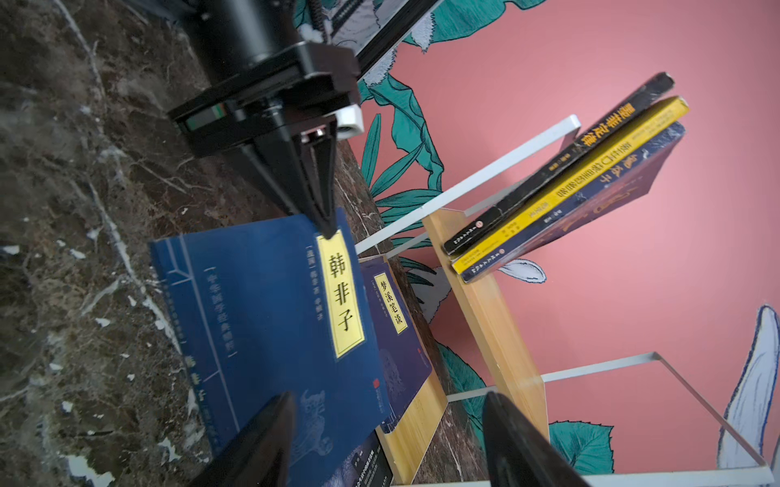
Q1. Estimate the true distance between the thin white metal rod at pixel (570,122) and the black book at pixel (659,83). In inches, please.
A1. 2.2

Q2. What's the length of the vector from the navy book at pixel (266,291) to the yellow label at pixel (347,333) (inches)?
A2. 3.1

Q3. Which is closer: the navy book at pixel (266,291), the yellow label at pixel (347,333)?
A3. navy book

